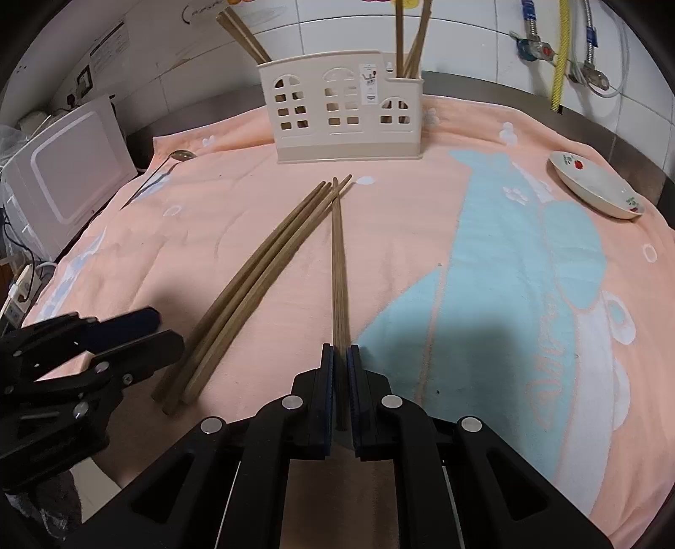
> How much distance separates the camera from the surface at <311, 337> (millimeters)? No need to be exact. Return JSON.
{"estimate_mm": 140}
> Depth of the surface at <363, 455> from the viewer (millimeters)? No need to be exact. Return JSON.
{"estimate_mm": 66}
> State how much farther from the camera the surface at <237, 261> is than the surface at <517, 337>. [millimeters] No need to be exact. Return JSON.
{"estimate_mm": 65}
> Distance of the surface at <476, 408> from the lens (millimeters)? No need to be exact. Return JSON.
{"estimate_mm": 102}
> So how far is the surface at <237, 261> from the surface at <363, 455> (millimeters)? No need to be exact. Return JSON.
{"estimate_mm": 164}
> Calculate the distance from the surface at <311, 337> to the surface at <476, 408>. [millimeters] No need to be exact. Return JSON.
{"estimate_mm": 95}
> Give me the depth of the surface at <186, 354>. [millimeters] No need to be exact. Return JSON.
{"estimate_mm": 133}
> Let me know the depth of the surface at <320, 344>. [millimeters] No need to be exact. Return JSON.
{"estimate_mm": 136}
